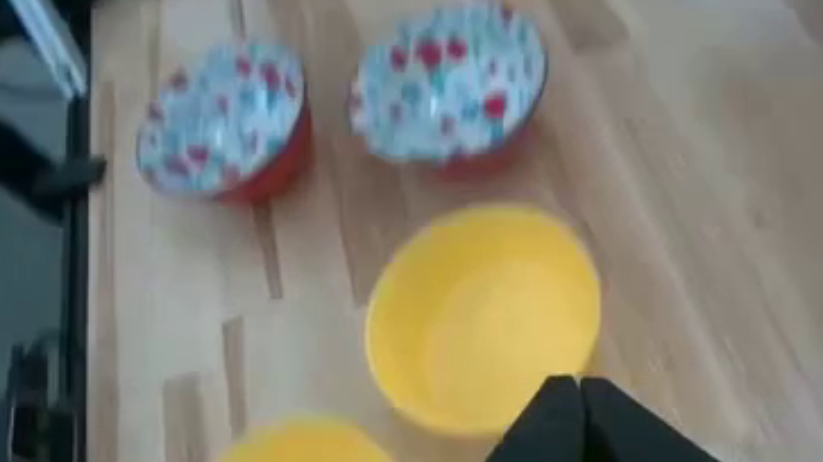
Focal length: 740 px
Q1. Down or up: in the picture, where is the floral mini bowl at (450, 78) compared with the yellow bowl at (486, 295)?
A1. up

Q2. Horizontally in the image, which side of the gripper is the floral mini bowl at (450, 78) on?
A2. left

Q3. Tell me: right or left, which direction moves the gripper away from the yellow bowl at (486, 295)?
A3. right

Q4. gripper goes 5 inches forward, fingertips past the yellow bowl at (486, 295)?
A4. no

